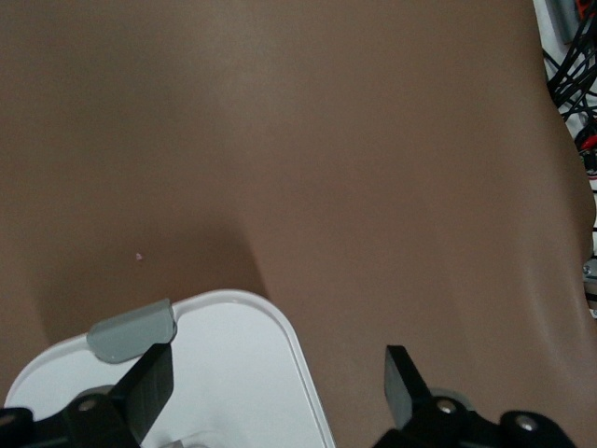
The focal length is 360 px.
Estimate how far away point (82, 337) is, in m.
0.282
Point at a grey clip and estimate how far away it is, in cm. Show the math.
Position in the image: (133, 329)
Edges: (90, 349), (173, 320)
Apparent size = sqrt((173 - 90)**2 + (349 - 320)**2) = 88 px
Real size ~ 6.4 cm
Distance from the camera = focal length * real size / apparent size = 360 * 6.4 / 88 = 26.2 cm
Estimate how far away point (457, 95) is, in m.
0.476
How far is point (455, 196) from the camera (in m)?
0.476
